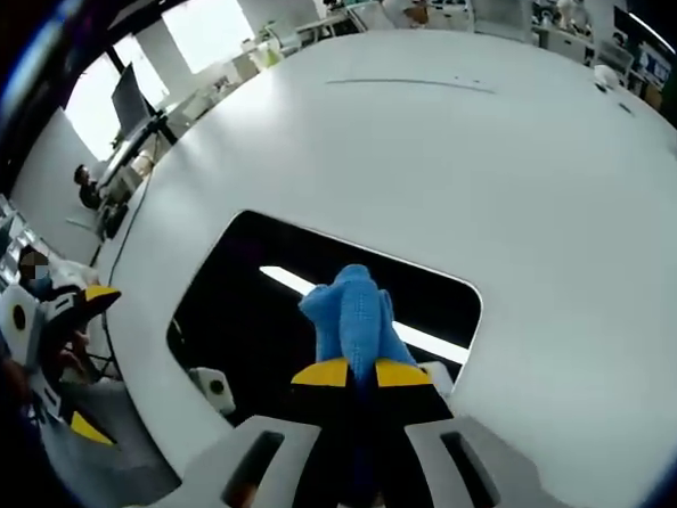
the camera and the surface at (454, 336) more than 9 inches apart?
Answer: no
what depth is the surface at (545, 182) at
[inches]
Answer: Estimated at 5.7 inches.
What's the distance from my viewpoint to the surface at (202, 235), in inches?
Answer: It's roughly 9.5 inches from the lens.
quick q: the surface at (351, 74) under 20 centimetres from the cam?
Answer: no
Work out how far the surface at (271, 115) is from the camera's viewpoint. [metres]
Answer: Maybe 0.353 metres.
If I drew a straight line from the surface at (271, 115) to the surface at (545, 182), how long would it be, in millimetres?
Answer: The distance is about 402 millimetres.
